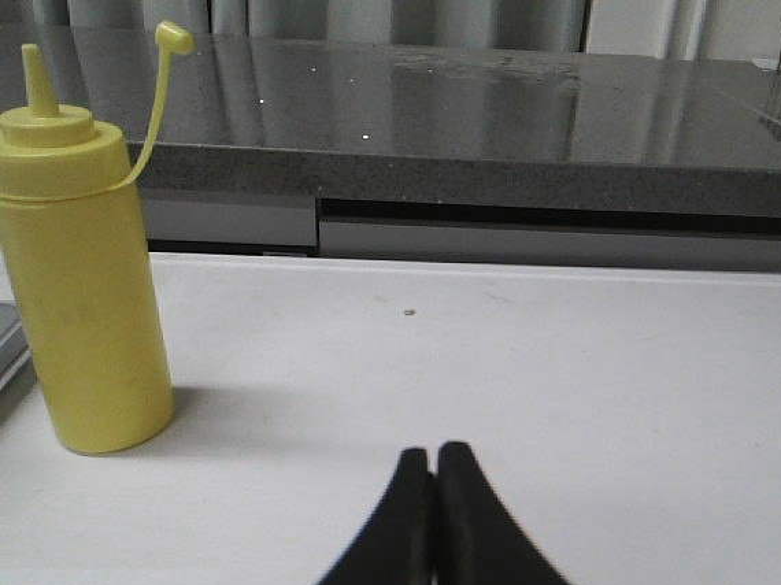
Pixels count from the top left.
| fingertip plane to the bottle at (71, 215) | 190 mm. |
| jaw alignment to the bottle at (71, 215) | Left: 161 mm, up: 7 mm. |
